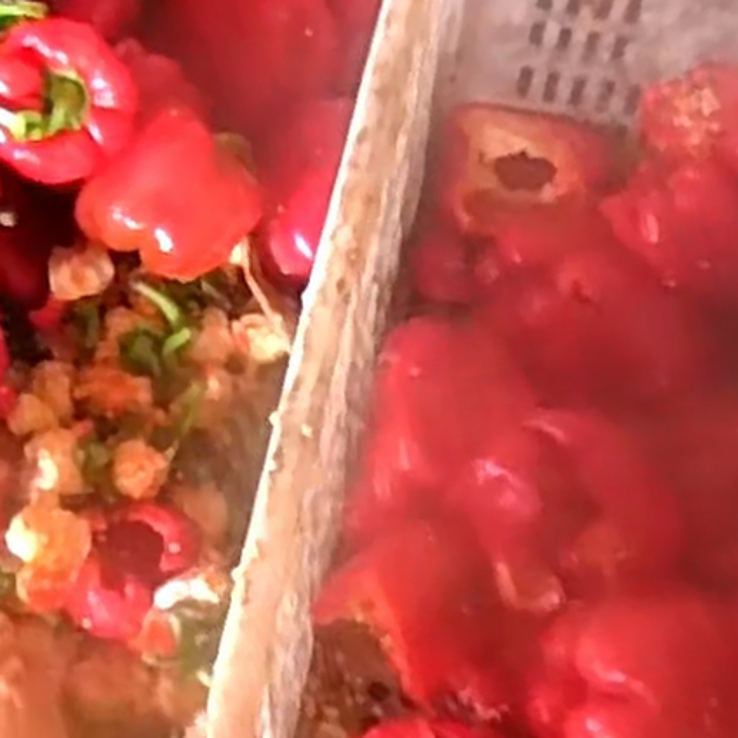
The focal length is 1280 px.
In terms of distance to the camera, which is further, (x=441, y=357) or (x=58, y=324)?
(x=58, y=324)

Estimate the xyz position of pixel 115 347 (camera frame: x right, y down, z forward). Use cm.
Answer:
(-15.8, -1.4, 78.6)

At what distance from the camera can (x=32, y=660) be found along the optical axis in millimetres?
376

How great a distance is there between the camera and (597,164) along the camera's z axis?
32.92 inches

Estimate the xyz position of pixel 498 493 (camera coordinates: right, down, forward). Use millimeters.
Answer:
(64, 63, 651)

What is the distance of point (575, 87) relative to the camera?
0.830 m

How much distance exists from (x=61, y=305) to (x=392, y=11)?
299 mm

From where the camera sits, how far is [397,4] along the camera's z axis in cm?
57.4

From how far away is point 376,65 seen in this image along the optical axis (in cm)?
55.4

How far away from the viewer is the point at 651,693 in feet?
1.990

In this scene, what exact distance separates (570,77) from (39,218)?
343 mm

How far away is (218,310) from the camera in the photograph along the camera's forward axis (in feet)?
2.650

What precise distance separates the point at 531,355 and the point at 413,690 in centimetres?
19.7

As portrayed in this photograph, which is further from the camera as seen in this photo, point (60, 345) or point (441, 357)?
point (60, 345)

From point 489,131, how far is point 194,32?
21.3 centimetres

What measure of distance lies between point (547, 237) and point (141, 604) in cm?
31.4

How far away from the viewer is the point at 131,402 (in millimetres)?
776

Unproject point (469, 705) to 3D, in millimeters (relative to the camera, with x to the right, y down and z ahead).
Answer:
(52, 177, 676)

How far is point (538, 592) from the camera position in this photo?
669mm

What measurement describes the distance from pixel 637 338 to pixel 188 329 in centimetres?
26.7
